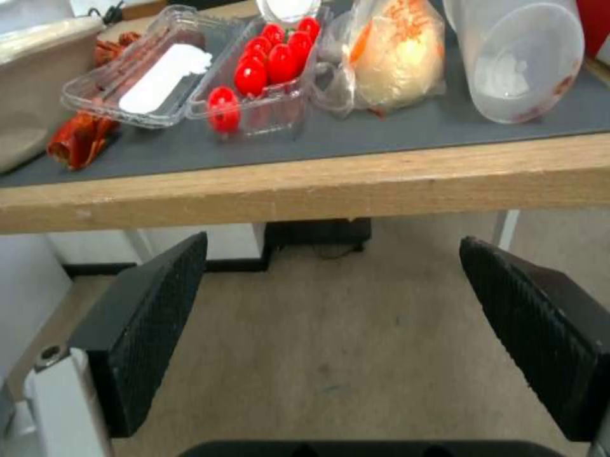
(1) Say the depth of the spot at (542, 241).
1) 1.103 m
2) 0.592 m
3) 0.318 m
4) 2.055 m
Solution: 1
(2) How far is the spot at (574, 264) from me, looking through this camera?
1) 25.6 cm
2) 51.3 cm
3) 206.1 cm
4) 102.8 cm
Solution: 4
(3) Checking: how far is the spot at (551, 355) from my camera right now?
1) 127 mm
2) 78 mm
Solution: 2
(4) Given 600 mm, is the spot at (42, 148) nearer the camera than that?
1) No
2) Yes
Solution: 2
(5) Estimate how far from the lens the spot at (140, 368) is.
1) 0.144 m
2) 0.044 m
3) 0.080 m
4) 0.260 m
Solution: 3
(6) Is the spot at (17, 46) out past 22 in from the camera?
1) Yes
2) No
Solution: 2
